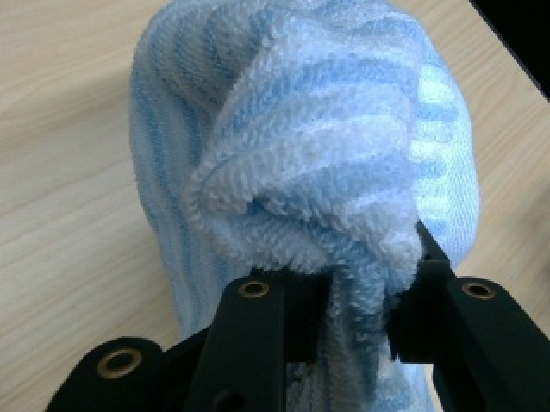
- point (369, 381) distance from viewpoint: 79mm
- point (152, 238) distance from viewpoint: 222mm
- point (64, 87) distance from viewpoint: 236mm
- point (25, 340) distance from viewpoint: 195mm
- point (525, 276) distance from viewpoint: 289mm
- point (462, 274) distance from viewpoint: 272mm
